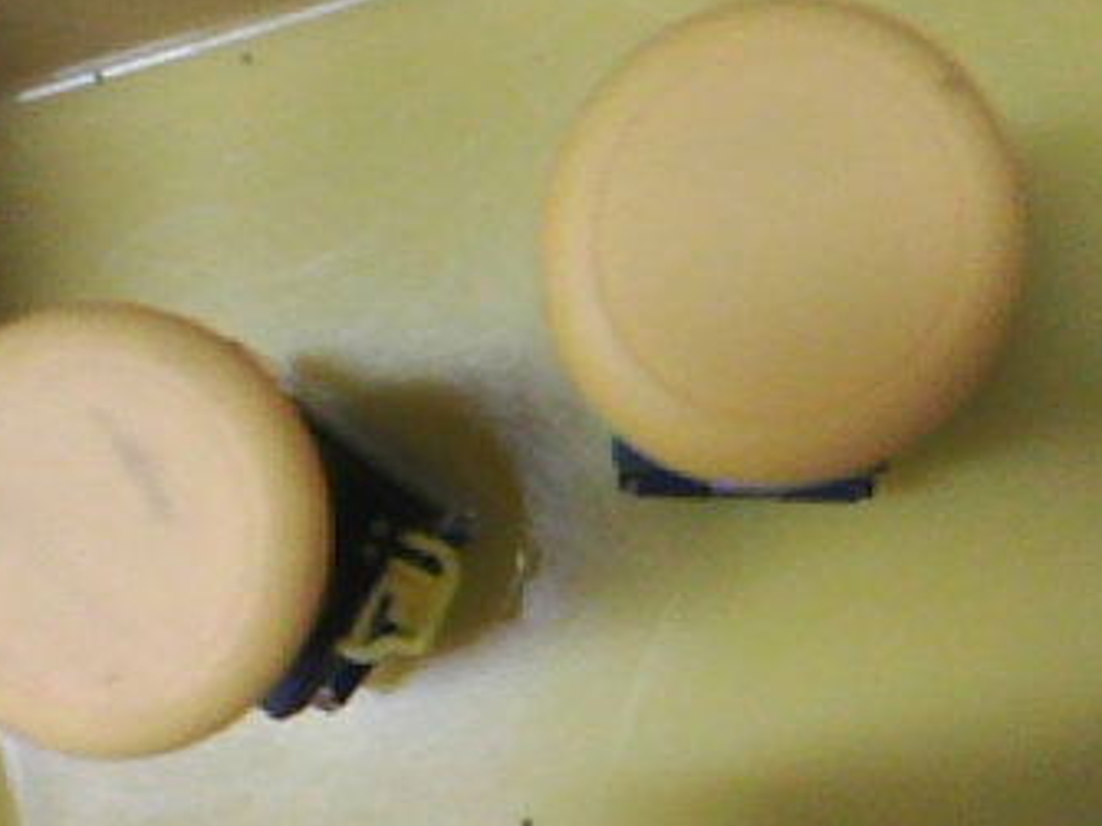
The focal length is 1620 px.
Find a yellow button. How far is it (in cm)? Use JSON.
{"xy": [784, 202], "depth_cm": 12.6}
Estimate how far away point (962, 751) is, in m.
0.203
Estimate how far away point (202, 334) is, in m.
0.137
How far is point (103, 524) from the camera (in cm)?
13.5
